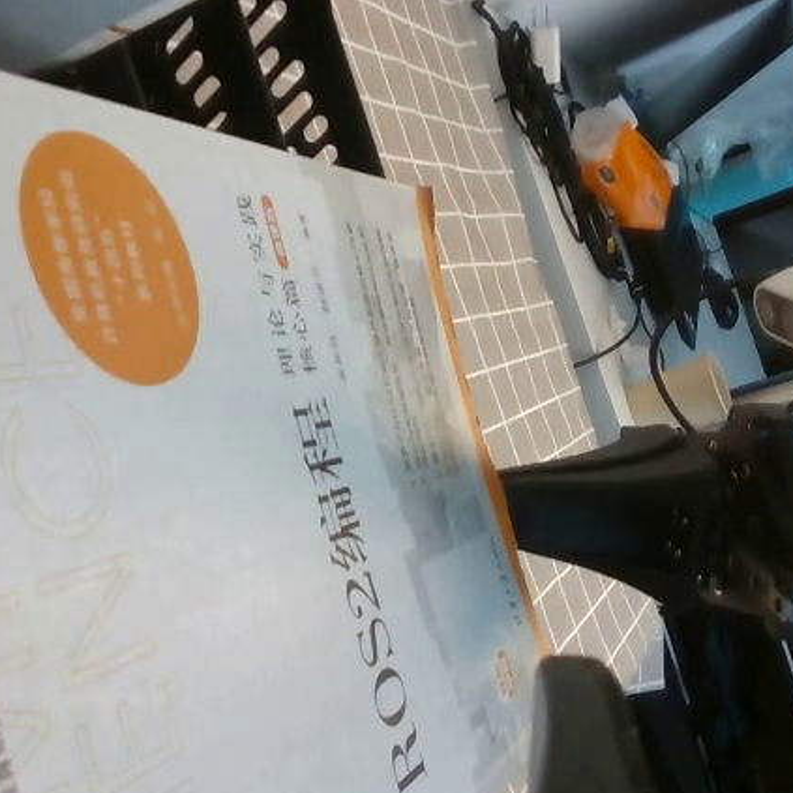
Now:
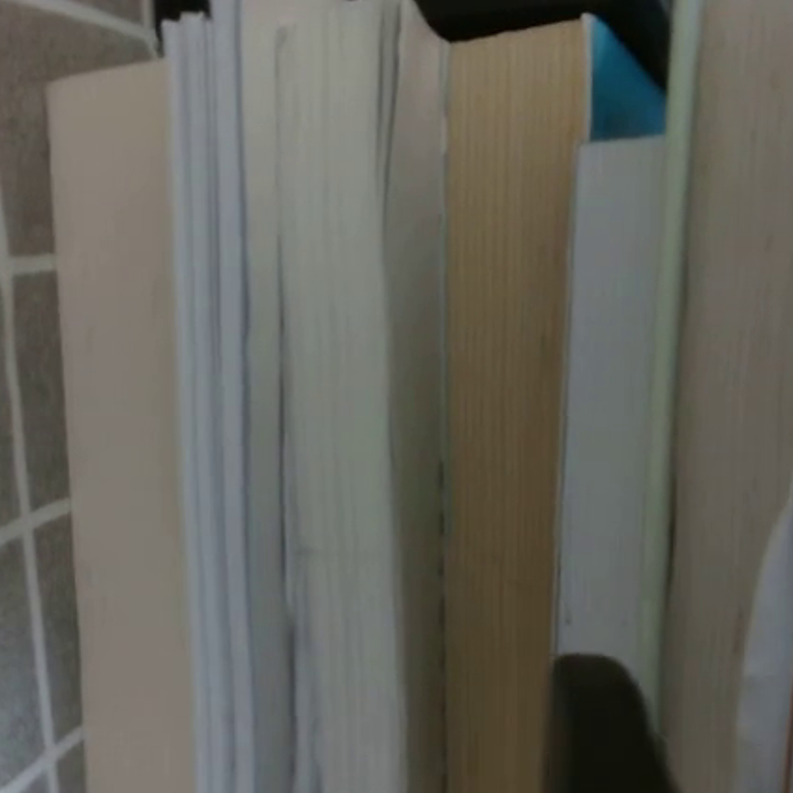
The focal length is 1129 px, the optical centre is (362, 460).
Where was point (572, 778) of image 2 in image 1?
on the gripper
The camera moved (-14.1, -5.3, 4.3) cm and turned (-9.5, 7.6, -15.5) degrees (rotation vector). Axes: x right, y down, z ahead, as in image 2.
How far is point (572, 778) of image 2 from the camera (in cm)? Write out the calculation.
Same point in image 1: it moves with the camera, so can't triangulate
Depth ≈ 8.7 cm
